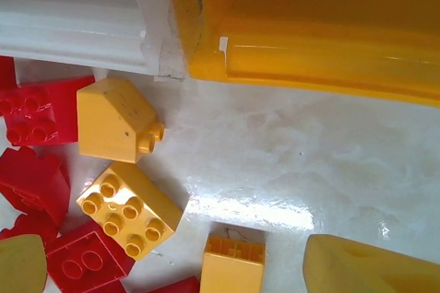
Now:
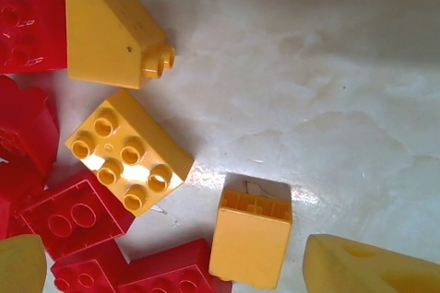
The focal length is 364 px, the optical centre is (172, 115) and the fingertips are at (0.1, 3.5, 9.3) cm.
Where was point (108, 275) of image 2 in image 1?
out of view
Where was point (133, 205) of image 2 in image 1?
[133, 251]
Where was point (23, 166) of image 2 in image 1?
[41, 219]
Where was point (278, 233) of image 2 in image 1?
[254, 273]
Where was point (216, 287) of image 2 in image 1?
out of view
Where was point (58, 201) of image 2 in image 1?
[70, 249]
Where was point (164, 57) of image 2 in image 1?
[155, 135]
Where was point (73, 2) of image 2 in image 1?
[82, 97]
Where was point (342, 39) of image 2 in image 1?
[295, 117]
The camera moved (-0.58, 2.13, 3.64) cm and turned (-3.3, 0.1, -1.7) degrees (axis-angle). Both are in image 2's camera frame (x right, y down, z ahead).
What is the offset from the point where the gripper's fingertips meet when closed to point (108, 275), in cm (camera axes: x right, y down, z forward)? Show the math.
In image 1: out of view, so can't triangulate
Estimated depth ≈ 18.4 cm
Right of the camera = (x - centre x) × depth / focal length = (108 - 172) × 18.4 / 364 = -3.2 cm
Down from the camera = (y - centre y) × depth / focal length = (275 - 115) × 18.4 / 364 = 8.1 cm
Offset = (right, down, depth) - fingertips = (-3.2, 8.1, 18.4) - (0.1, 3.5, 9.3) = (-3.3, 4.6, 9.1) cm
Is that point where the fingertips would close? no
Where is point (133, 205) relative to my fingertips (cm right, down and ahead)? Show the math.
In image 1: (133, 251)
Lens distortion: small, but there's too little parallax to triangulate reliably
Estimated depth ≈ 16.1 cm
Right of the camera = (x - centre x) × depth / focal length = (133 - 172) × 16.1 / 364 = -1.7 cm
Down from the camera = (y - centre y) × depth / focal length = (205 - 115) × 16.1 / 364 = 4.0 cm
Offset = (right, down, depth) - fingertips = (-1.7, 4.0, 16.1) - (0.1, 3.5, 9.3) = (-1.8, 0.5, 6.8) cm
Is that point where the fingertips would close? no
